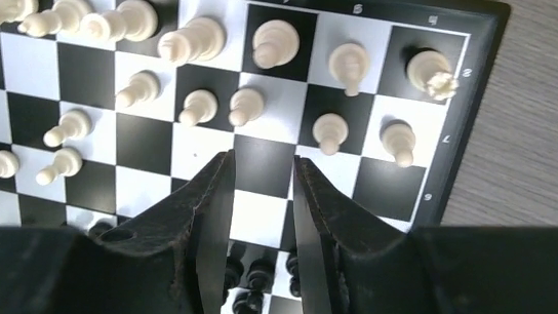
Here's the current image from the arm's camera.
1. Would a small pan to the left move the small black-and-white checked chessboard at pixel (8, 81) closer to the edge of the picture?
no
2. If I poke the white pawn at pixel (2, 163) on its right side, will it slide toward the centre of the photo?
no
